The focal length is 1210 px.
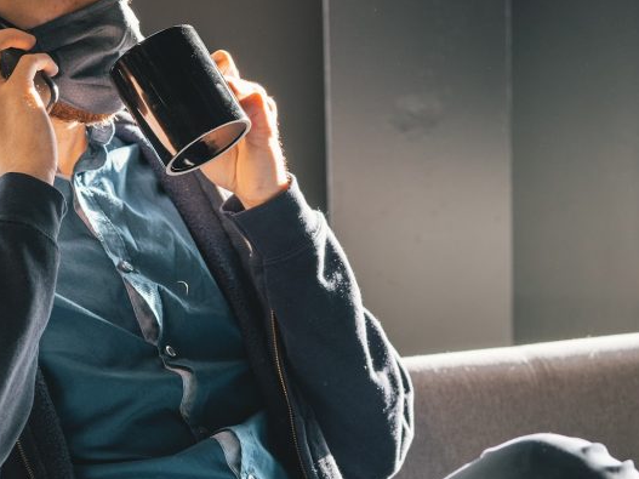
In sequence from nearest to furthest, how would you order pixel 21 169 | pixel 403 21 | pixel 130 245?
pixel 21 169, pixel 130 245, pixel 403 21

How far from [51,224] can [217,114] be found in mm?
194

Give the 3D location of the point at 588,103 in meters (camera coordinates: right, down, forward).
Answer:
(0.46, -0.23, 2.11)

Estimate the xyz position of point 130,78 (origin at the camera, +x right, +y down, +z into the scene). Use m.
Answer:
(-0.18, -0.15, 1.14)

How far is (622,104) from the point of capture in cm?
212

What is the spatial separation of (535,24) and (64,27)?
1056 millimetres

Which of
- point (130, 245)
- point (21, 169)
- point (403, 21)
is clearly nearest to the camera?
point (21, 169)

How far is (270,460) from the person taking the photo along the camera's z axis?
1368mm

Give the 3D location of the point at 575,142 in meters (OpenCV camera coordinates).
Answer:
(0.44, -0.17, 2.12)

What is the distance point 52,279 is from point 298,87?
921mm

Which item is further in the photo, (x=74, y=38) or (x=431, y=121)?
(x=431, y=121)

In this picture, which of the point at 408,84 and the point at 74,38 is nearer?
the point at 74,38

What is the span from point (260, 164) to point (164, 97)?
0.22m

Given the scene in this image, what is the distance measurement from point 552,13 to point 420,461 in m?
0.87

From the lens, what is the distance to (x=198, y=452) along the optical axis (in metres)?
1.29

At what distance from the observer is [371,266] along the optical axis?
195 centimetres

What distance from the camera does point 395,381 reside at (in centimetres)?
145

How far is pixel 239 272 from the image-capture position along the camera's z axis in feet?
4.76

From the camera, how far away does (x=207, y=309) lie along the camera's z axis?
1.40m

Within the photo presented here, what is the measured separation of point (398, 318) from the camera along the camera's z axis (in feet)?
6.52

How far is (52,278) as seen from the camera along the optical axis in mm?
1154

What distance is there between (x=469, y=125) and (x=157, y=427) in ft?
2.76
